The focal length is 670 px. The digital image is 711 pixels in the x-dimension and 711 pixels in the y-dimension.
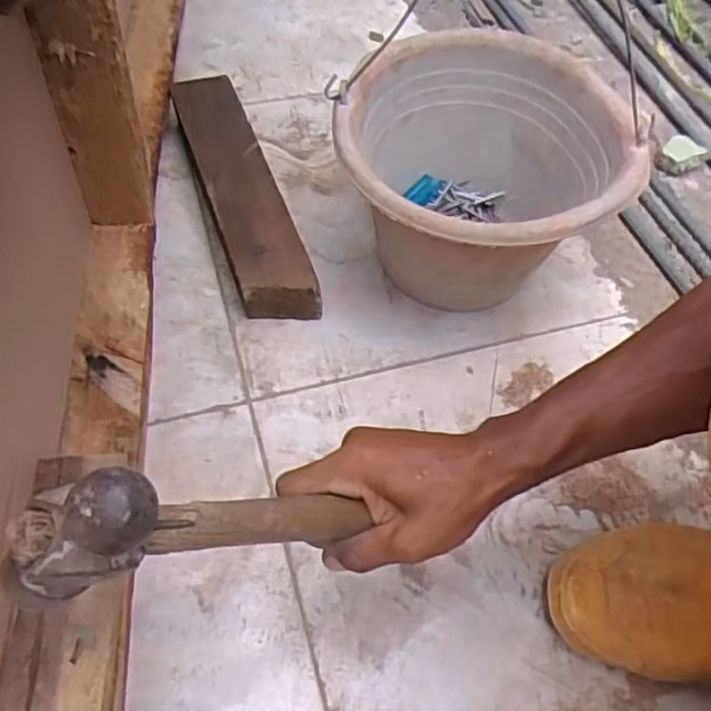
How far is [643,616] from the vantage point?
0.439m

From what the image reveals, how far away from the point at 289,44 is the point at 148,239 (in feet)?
1.313

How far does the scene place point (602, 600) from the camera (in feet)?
1.448

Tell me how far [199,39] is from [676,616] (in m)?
0.817

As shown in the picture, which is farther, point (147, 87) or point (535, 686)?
point (147, 87)

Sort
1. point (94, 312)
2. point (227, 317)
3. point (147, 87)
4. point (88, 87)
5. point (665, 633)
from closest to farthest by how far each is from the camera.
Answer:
point (665, 633), point (88, 87), point (94, 312), point (227, 317), point (147, 87)

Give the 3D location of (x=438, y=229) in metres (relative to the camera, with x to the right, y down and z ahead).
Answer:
(0.059, -0.089, 0.474)

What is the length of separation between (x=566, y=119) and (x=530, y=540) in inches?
14.74

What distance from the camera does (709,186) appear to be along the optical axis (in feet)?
2.415

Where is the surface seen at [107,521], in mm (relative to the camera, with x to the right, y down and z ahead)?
(-91, 61, 244)

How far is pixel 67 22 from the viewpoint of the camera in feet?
1.508

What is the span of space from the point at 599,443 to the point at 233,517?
20.1 centimetres

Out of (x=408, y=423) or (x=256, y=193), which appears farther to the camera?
(x=256, y=193)

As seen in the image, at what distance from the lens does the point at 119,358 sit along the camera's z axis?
0.543 meters

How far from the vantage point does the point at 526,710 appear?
0.447 m

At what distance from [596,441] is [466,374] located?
234mm

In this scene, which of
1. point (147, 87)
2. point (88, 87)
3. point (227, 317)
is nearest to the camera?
point (88, 87)

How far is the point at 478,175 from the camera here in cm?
67.7

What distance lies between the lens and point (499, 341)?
2.018 ft

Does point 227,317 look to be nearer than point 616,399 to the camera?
No

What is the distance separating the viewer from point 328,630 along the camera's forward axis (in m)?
0.470

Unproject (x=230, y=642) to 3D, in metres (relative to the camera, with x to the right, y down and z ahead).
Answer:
(-0.087, 0.200, 0.463)

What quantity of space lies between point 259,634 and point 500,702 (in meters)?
0.171
